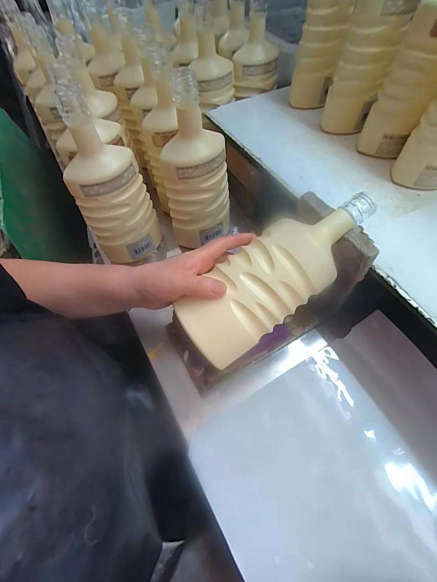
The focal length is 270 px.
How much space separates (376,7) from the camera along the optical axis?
1.092 feet

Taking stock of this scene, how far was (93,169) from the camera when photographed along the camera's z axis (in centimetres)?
34.6

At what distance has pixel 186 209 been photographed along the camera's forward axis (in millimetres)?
422

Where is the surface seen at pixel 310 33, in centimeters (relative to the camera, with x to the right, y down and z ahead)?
(13.7, -38.3, 40.3)

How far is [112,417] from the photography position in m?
0.251

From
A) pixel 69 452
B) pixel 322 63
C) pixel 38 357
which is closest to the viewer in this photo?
pixel 69 452

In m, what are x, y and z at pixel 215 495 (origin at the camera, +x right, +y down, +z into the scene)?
(-0.004, 0.242, 0.320)

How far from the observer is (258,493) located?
0.322m

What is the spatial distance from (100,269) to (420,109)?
18.17 inches

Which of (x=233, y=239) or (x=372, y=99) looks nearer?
(x=233, y=239)

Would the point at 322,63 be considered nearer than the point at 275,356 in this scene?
No

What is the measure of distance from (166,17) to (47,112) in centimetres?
44.9

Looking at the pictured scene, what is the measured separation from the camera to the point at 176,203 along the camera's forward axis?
0.418 metres

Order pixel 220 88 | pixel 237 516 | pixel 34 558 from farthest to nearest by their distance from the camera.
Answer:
pixel 220 88 → pixel 237 516 → pixel 34 558

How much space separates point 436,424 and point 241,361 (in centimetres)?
24.5

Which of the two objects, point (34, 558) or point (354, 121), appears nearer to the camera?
point (34, 558)

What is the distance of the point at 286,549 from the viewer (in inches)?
11.60

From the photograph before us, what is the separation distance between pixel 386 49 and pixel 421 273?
299 mm

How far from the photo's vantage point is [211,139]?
1.226 feet

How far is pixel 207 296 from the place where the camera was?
29.2 cm

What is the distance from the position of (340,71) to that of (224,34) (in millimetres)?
253

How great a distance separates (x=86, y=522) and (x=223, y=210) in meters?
0.411

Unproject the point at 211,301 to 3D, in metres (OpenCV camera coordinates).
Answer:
(-0.007, 0.012, 0.293)
